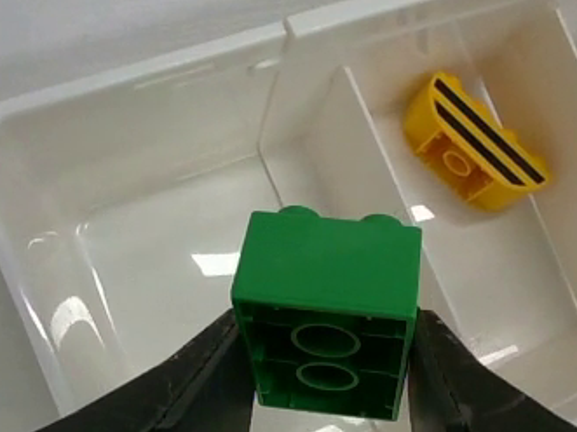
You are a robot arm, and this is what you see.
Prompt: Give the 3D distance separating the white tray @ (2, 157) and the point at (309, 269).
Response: approximately 4.0 inches

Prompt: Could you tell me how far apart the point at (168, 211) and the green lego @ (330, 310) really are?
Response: approximately 6.3 inches

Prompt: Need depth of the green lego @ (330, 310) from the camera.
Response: approximately 4.6 inches

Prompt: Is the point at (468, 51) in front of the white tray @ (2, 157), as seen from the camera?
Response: no

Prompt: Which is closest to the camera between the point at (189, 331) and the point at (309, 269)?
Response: the point at (309, 269)

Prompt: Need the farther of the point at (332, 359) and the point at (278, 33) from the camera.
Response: the point at (278, 33)

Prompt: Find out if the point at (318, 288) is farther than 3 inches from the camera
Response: yes

